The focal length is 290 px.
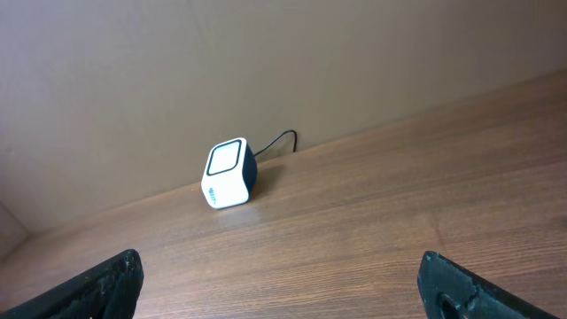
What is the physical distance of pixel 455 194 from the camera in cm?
35.0

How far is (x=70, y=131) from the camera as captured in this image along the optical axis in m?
0.705

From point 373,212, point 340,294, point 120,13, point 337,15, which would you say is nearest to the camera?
point 340,294

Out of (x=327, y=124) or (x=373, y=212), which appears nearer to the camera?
(x=373, y=212)

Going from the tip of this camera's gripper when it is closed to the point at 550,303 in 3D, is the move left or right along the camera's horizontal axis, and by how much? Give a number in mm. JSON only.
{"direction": "right", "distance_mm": 207}

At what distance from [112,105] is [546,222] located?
0.773 meters

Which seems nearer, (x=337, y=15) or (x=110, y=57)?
(x=337, y=15)

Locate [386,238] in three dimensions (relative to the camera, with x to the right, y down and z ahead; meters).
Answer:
(0.123, 0.093, 0.333)

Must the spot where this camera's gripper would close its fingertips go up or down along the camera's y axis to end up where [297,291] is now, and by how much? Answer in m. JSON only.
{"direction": "down", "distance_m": 0.113}

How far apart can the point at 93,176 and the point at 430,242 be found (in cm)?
80.1

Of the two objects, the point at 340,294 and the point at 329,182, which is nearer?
the point at 340,294

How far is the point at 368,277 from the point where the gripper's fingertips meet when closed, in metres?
0.240

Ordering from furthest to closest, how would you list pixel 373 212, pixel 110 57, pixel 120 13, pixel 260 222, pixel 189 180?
pixel 189 180 → pixel 110 57 → pixel 120 13 → pixel 260 222 → pixel 373 212

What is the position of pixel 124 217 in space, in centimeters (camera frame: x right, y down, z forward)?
(-38.5, 14.5, 70.3)

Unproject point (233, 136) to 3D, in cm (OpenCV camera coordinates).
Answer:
(-10.8, -5.2, 65.6)

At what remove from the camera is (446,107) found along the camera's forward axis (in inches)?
21.66

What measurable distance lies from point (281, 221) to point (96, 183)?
59.8 centimetres

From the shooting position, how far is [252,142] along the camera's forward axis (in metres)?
0.657

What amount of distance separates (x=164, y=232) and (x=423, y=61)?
0.588 metres

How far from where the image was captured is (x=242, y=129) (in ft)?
2.121

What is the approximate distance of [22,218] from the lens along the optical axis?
2.821 ft

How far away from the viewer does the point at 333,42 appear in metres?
0.536

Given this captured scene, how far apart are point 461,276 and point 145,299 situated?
1.454ft

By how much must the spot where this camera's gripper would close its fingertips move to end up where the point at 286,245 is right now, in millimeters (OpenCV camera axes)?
(8, 83, 297)

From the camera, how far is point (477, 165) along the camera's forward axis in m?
0.379

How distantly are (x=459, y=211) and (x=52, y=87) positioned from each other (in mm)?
830

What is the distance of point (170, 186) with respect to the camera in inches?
29.21
